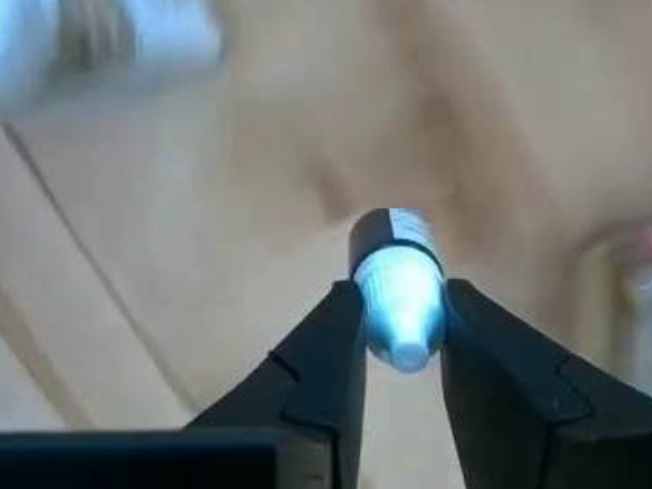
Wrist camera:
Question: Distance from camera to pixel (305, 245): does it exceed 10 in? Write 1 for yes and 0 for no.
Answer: 0

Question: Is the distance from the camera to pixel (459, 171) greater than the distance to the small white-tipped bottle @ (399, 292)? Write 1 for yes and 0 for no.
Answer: 1

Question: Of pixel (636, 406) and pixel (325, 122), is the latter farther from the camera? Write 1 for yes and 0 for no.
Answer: 1

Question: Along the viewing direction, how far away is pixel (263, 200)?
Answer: 7.4 in.

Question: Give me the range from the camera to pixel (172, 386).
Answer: 8.3 in.

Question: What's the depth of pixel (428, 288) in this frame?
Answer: 4.0 in.

